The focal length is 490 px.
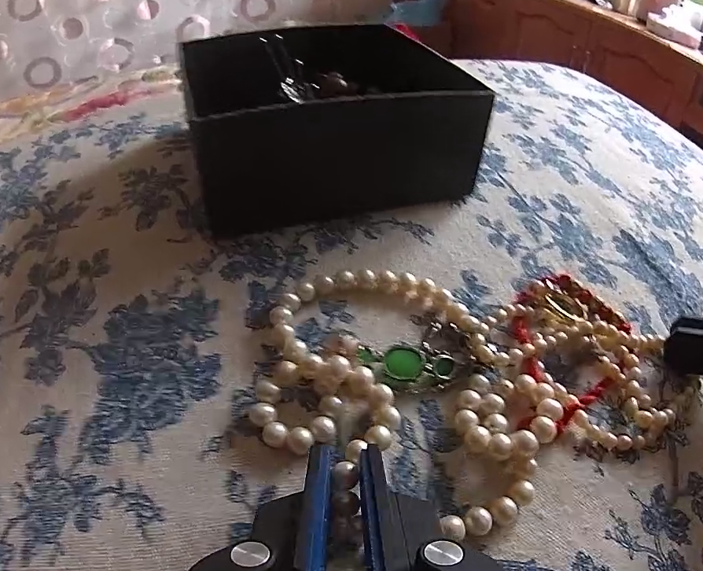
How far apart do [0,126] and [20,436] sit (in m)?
1.23

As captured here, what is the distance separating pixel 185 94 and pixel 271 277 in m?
0.09

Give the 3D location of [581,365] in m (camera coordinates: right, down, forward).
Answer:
(0.084, 0.027, 0.161)

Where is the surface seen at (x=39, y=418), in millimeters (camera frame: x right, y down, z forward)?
(-104, 42, 133)

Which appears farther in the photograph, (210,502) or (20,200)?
(20,200)

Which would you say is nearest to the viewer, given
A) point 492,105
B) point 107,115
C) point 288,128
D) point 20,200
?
point 288,128

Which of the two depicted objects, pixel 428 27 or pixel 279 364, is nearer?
pixel 279 364

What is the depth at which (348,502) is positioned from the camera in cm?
11.8

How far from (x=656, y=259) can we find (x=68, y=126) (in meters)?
0.38

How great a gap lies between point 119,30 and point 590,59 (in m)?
1.74

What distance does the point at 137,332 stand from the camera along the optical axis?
16.2cm

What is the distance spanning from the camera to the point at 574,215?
0.23 meters

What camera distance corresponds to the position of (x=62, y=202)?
0.22 meters

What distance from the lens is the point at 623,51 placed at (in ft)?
3.75

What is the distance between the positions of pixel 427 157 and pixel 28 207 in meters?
0.21

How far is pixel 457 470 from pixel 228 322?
0.304 feet

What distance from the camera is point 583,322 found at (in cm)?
16.7

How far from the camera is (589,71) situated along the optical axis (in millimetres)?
1286

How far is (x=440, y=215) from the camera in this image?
221 mm

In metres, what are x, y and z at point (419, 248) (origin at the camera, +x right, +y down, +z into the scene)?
(0.029, -0.016, 0.202)

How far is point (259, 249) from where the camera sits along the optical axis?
0.20 m

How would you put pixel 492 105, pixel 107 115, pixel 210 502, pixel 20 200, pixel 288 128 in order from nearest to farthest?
pixel 210 502 → pixel 288 128 → pixel 492 105 → pixel 20 200 → pixel 107 115
